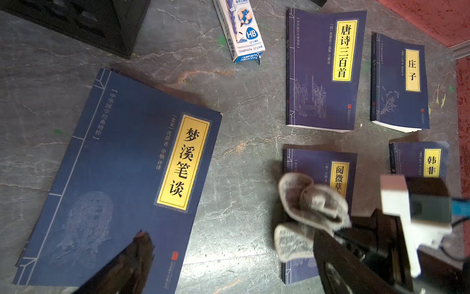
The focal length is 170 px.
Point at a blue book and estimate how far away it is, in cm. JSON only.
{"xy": [399, 82], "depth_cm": 36.1}
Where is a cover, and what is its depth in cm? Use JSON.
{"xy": [417, 158], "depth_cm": 36.8}
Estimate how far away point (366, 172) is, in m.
0.333
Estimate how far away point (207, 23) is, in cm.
22.7
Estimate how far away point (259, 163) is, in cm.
24.5
